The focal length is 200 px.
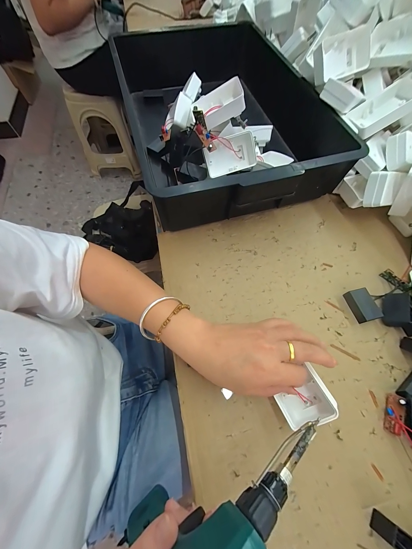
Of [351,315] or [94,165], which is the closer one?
[351,315]

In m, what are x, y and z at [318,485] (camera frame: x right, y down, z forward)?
(0.125, 0.233, 0.225)

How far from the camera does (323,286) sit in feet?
1.085

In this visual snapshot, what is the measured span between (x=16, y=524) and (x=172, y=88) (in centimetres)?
78.2

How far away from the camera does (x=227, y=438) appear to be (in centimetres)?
24.0

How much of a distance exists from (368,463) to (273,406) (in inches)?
4.61

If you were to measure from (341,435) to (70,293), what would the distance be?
362mm

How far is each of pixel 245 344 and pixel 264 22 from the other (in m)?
0.735

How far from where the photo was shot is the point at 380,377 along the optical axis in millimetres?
275

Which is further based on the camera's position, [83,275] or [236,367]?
[83,275]

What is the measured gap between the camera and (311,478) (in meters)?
0.227

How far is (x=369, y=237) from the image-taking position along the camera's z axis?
37.7 centimetres

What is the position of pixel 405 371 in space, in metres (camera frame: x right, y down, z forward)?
(0.274, 0.133, 0.279)

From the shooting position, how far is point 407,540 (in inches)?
7.89

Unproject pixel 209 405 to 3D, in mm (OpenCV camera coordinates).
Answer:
(4, 164, 254)

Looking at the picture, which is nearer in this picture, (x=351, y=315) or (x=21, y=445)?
(x=21, y=445)

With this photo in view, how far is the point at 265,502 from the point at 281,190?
1.095 feet

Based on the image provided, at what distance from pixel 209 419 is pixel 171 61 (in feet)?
2.558

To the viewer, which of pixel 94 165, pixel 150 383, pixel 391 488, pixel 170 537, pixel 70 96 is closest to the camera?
pixel 170 537

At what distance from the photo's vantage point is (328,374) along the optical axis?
27.3 cm

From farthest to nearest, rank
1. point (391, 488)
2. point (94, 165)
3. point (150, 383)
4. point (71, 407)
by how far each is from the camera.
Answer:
1. point (94, 165)
2. point (150, 383)
3. point (391, 488)
4. point (71, 407)

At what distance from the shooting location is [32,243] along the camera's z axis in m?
0.208

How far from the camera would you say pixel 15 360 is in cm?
16.0
